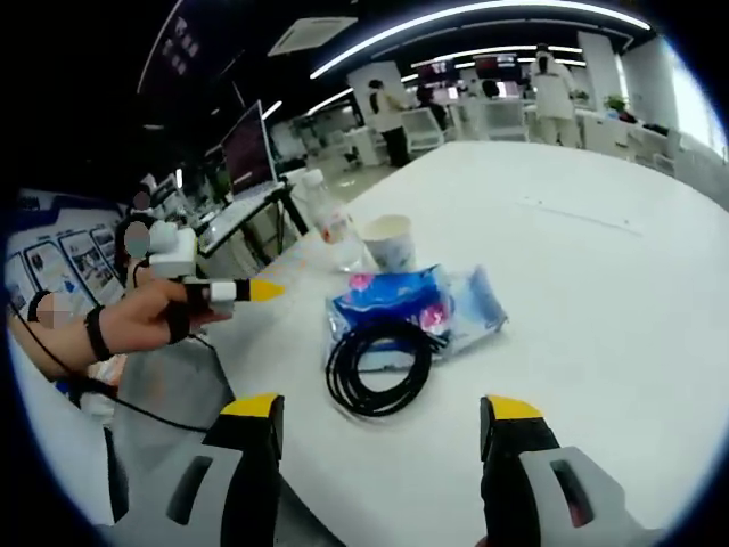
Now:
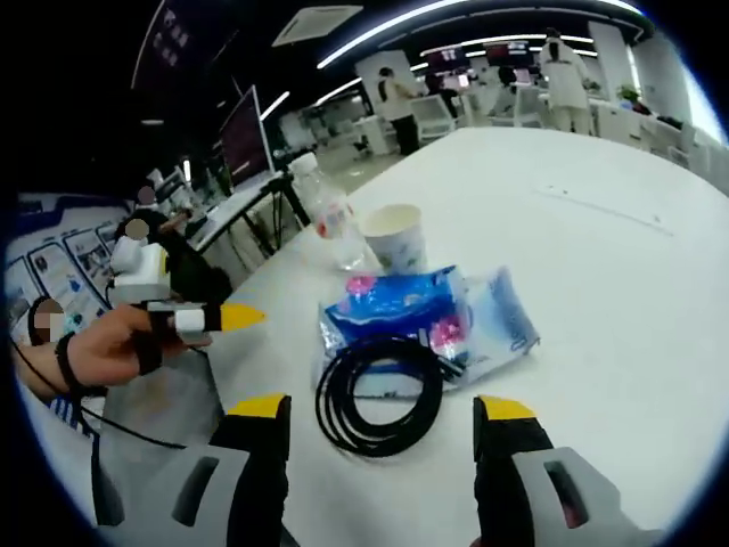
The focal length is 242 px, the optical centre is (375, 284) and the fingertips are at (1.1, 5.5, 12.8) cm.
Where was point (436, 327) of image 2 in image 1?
[425, 313]
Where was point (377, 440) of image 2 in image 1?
[377, 403]
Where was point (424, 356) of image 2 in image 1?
[416, 335]
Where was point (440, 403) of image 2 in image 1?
[429, 371]
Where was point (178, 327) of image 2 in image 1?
[213, 297]
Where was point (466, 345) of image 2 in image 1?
[449, 325]
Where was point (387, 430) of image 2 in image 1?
[386, 395]
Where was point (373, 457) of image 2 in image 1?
[374, 417]
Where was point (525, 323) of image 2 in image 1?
[496, 306]
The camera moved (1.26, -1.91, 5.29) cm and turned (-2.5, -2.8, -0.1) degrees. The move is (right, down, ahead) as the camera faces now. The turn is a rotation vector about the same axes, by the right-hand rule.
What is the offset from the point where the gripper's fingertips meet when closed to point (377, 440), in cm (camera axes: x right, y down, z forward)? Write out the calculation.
In image 1: (377, 403)
Lens distortion: too large to triangulate
Depth ~ 16.8 cm
Right of the camera ~ 0.2 cm
Down from the camera ~ 12.8 cm
Offset = (right, down, depth) - fingertips = (0.2, 12.8, 16.8) - (1.1, 5.5, 12.8) = (-0.9, 7.3, 4.0) cm
Between the fingers? no
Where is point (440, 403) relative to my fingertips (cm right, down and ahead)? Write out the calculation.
In image 1: (429, 371)
Lens distortion: too large to triangulate
Depth ~ 15.9 cm
Right of the camera ~ 4.8 cm
Down from the camera ~ 8.8 cm
Offset = (right, down, depth) - fingertips = (4.8, 8.8, 15.9) - (1.1, 5.5, 12.8) = (3.7, 3.3, 3.1) cm
Between the fingers? no
